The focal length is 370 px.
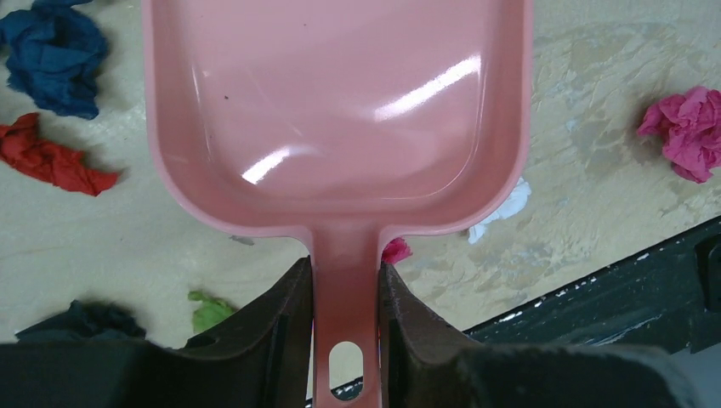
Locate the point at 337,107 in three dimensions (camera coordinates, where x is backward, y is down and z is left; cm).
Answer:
(-15.6, -4.3, 1.2)

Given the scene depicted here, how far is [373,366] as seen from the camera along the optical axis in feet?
0.440

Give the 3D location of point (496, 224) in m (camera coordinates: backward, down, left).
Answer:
(-0.253, 0.012, -0.090)

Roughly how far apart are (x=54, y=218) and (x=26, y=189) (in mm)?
19

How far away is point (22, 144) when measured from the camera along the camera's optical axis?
0.552ft

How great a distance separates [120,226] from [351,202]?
0.481 feet

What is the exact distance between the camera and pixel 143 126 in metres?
0.194

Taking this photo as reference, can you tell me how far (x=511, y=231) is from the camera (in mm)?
257

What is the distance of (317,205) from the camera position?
158mm

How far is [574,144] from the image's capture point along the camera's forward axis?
240mm

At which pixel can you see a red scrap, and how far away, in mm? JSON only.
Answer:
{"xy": [50, 159], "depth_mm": 181}

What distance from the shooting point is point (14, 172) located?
0.628 feet

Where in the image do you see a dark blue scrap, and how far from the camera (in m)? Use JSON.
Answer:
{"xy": [53, 53], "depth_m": 0.159}

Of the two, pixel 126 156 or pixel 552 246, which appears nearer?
pixel 126 156

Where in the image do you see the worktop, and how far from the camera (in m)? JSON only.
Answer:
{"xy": [595, 50], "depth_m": 0.221}

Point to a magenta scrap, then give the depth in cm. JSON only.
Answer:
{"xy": [686, 132], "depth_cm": 21.8}

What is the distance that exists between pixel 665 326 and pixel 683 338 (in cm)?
2.7

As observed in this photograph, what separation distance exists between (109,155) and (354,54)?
146 mm

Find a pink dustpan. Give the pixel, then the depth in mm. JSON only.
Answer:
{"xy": [340, 102], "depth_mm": 156}

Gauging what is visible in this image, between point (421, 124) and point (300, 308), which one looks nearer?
point (300, 308)

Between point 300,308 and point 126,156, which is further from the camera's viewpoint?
point 126,156

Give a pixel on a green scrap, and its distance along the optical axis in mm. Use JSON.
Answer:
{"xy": [208, 308], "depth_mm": 233}

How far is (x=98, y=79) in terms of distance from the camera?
18.3 cm
